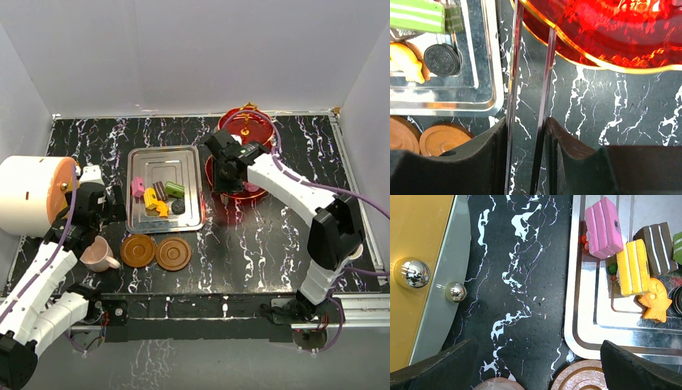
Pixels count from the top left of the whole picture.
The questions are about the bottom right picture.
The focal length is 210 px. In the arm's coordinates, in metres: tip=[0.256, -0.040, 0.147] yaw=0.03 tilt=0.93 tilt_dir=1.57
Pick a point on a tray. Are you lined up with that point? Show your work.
Tray: pixel (586, 340)
Where the gripper would land if lowered vertically: (535, 337)
Error right in the image ~ 0.069 m
Error up in the image ~ -0.003 m
Image right, in the arm's axes = (cos(yaw), sin(yaw)) = (cos(0.03), sin(0.03)) = (1.000, 0.030)
Image up, in the arm's axes = (-sin(yaw), cos(yaw)) = (-0.030, 1.000)
Move = error right * image right + error up * image up = 0.069 * (1.000, 0.030) + (-0.003) * (-0.030, 1.000) = (0.069, -0.001) m
Goal = tip + move = (0.256, -0.040) + (0.069, -0.001) = (0.325, -0.041) m
Length of the move = sqrt(0.069**2 + (-0.001)**2) = 0.069 m
Lined up (within 0.02 m)? 0.069 >= 0.02, so no
